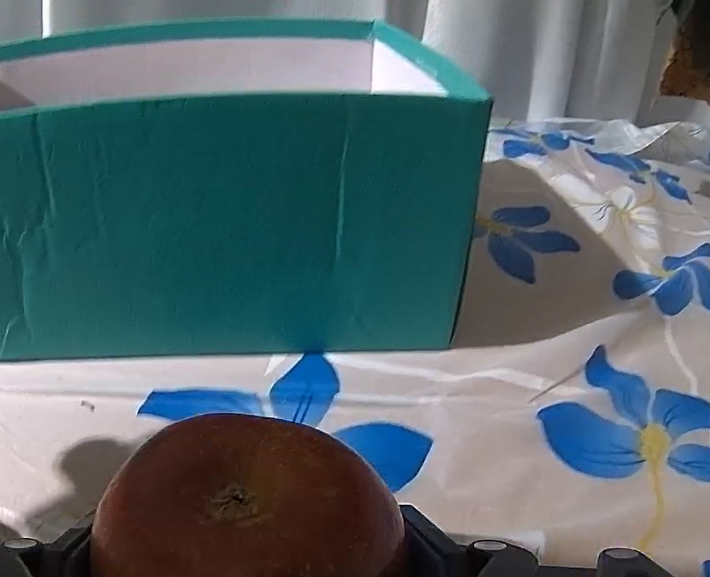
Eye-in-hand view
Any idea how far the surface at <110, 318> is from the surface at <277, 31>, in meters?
0.231 m

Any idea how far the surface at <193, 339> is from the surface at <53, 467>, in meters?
0.077 m

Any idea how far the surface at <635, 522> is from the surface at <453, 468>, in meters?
0.071 m

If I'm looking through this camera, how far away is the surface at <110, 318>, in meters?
0.224 m

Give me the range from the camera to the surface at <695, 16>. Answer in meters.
0.358 m

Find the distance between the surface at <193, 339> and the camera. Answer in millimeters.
236 mm

